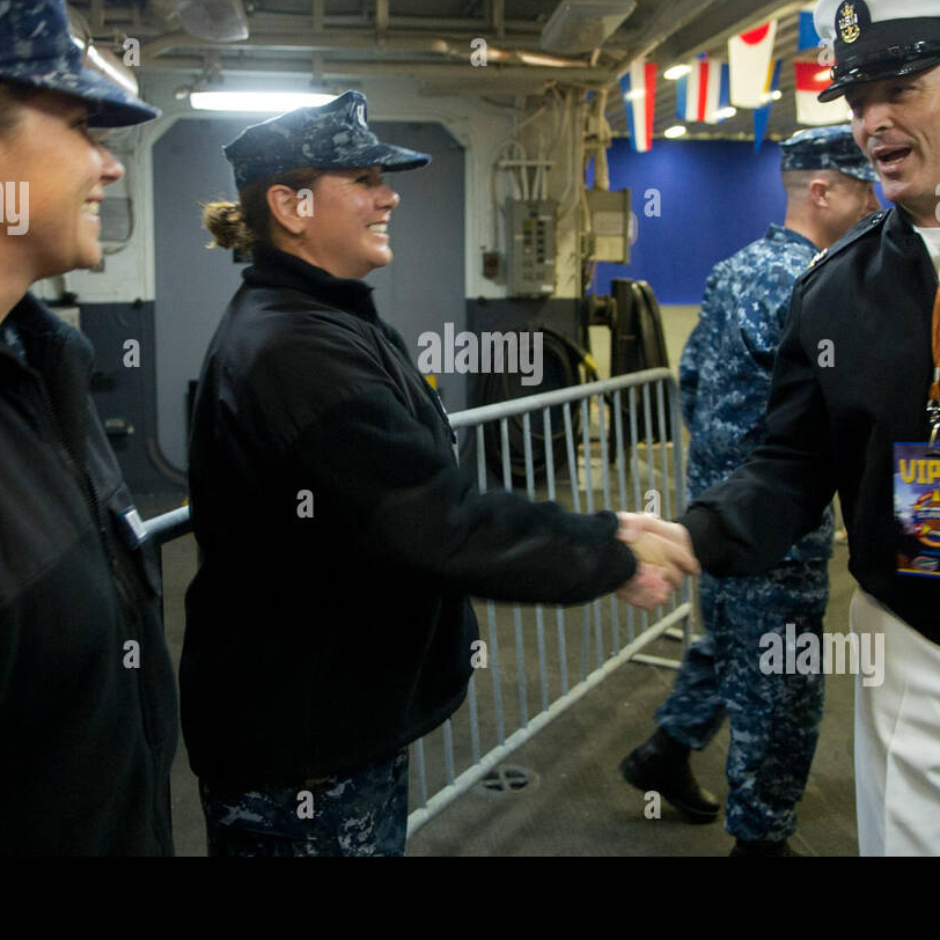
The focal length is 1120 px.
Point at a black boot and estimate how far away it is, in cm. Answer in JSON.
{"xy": [669, 776], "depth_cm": 214.0}
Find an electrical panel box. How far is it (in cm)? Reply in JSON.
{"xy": [530, 247], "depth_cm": 484.4}
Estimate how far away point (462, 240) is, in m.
5.01
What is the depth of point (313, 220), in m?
1.31
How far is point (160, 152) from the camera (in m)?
4.75
